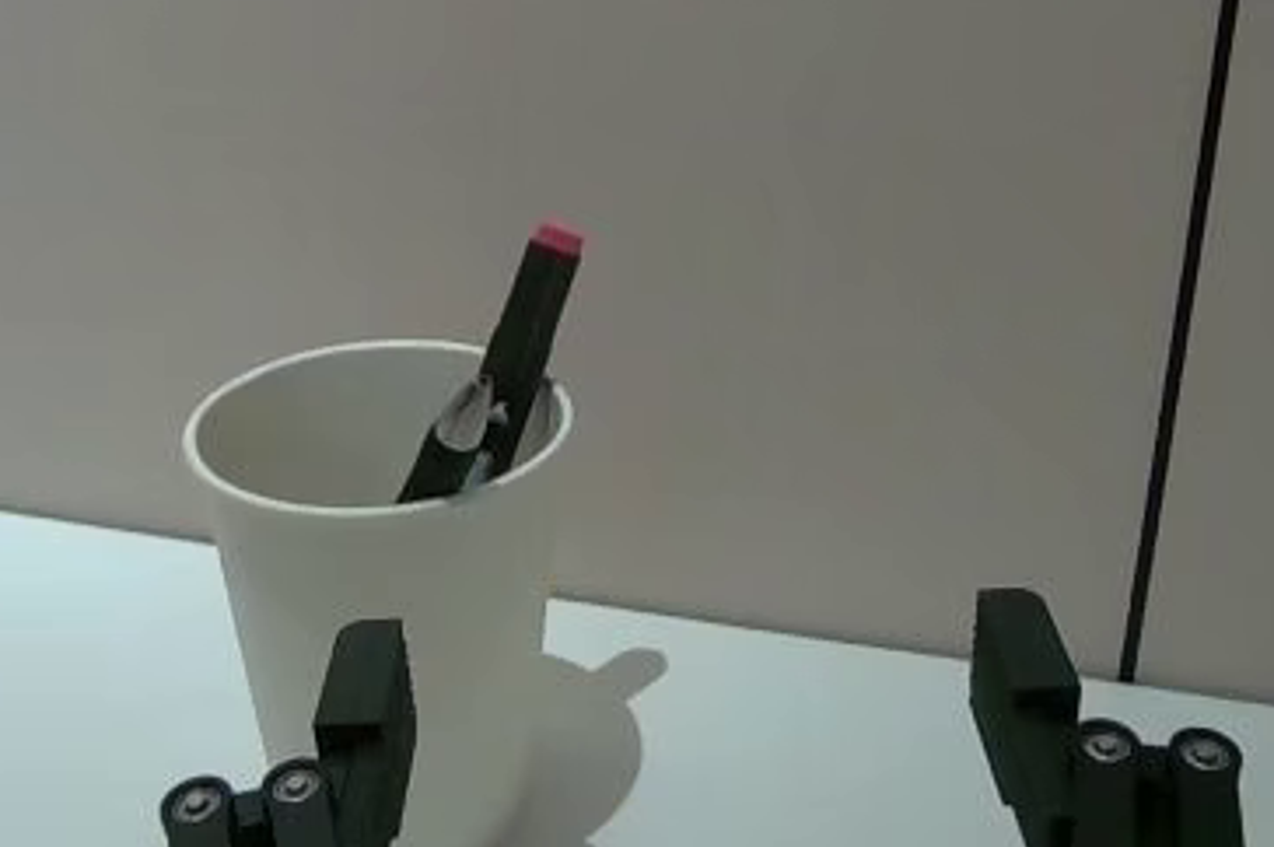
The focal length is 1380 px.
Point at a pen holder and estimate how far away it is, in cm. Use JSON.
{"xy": [299, 449], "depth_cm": 34.8}
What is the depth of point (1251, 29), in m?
0.342
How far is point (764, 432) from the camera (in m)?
0.410
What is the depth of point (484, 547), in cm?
29.5
